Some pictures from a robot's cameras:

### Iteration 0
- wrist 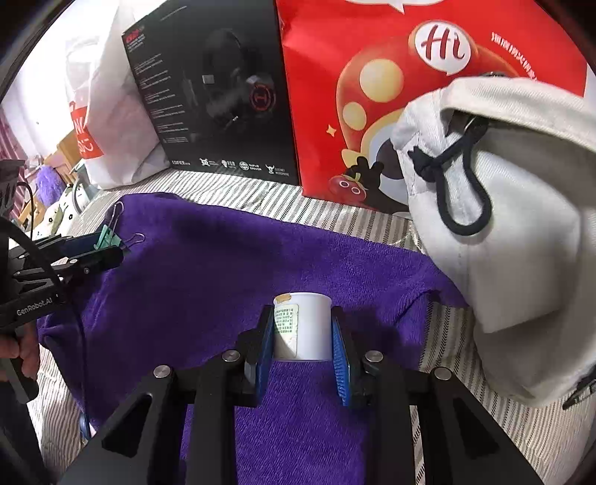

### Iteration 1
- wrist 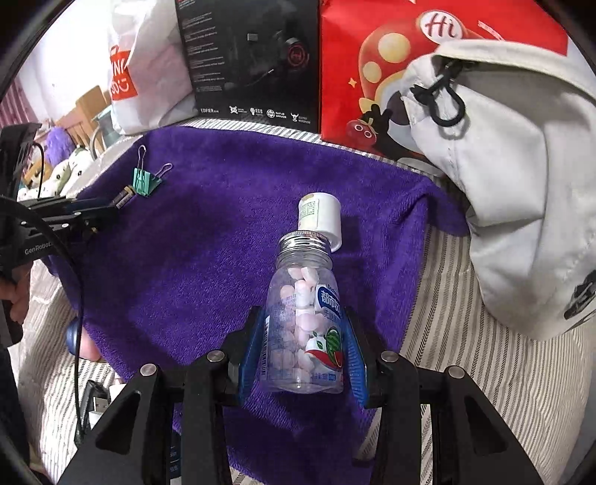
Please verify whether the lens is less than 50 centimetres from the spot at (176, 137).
yes
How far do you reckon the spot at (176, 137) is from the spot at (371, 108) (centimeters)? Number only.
21.5
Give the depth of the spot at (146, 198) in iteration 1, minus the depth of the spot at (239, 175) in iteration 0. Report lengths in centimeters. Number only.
-5.7
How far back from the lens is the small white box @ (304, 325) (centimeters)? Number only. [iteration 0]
9.8
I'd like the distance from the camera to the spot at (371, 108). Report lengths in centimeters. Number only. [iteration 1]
17.3
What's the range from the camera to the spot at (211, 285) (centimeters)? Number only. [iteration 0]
17.1
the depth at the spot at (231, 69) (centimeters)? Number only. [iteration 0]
14.3
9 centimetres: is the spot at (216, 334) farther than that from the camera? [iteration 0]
yes
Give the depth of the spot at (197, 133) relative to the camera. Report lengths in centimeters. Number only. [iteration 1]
20.5
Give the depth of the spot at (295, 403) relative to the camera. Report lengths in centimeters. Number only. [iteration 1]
10.6
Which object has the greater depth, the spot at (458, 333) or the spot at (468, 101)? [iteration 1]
spot at (458, 333)
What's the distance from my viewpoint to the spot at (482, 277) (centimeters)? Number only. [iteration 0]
7.1
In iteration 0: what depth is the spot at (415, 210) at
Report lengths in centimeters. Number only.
11.0
